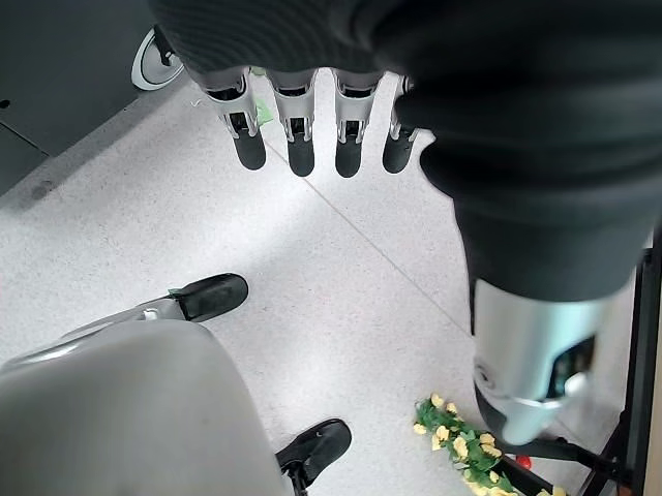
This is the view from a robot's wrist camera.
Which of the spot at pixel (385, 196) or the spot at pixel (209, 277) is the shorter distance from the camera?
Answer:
the spot at pixel (209, 277)
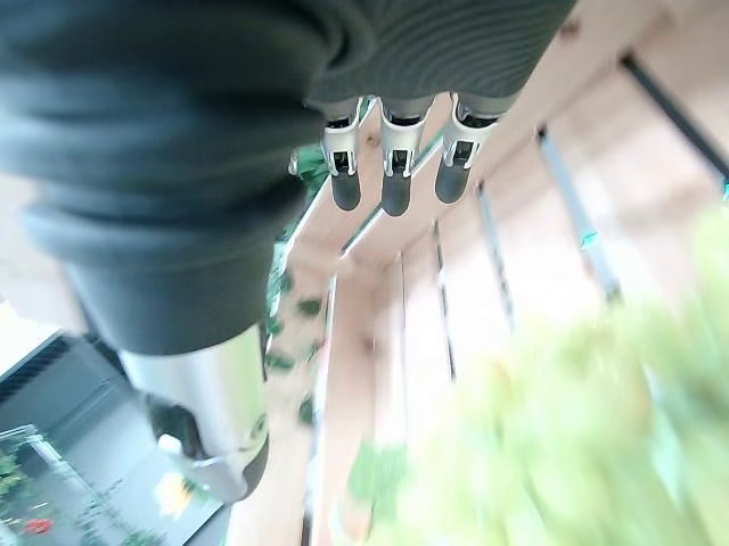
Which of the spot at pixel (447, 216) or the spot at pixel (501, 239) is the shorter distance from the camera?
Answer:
the spot at pixel (501, 239)
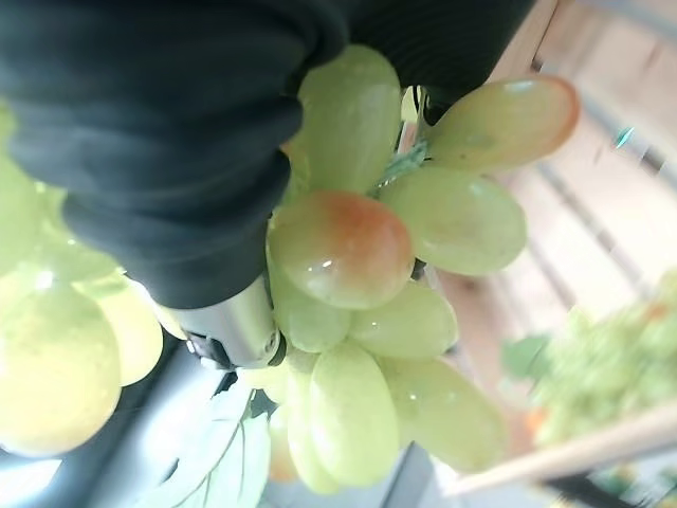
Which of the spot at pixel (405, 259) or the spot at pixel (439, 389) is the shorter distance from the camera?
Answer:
the spot at pixel (405, 259)
